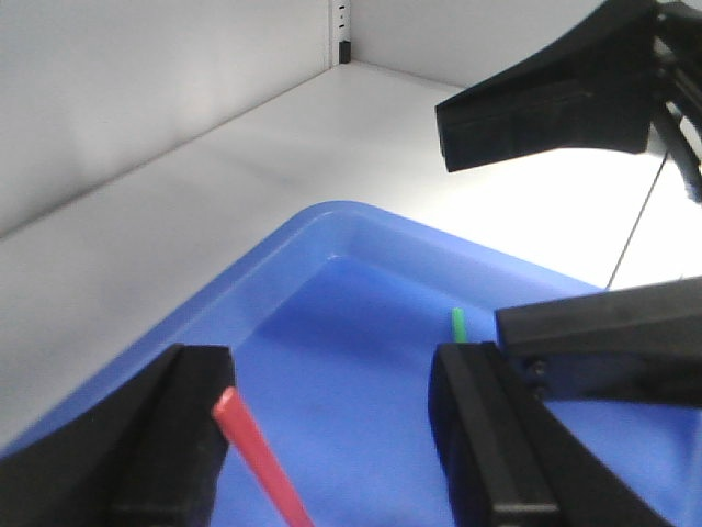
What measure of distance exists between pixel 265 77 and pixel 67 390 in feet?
1.239

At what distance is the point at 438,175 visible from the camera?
45.9 cm

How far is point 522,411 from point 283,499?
0.078 metres

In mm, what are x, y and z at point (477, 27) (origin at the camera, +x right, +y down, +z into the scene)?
(141, -215, 553)

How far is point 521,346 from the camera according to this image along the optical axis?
13.3 cm

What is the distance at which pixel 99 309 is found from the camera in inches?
13.23

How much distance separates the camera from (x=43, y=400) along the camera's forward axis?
0.281 meters

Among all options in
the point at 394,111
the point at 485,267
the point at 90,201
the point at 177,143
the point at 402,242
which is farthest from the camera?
the point at 394,111

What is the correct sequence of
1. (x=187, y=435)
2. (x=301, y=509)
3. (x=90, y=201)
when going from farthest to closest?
(x=90, y=201) > (x=301, y=509) > (x=187, y=435)

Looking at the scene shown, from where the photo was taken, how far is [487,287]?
0.309m

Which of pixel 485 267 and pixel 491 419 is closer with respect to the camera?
pixel 491 419

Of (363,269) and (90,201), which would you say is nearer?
(363,269)

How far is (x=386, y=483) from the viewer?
24.0 cm

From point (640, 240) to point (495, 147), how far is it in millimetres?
259

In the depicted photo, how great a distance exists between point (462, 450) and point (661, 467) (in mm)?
213

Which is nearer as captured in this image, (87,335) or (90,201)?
(87,335)

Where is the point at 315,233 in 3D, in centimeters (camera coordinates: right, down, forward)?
(-1.5, -0.4, 34.9)

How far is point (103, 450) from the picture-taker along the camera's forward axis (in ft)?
0.232

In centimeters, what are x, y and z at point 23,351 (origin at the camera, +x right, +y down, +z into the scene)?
(-17.9, 6.4, 30.9)

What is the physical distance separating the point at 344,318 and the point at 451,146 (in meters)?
0.163

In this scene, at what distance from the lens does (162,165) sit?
479mm

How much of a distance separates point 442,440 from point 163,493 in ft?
0.164

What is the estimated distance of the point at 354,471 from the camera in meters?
0.244
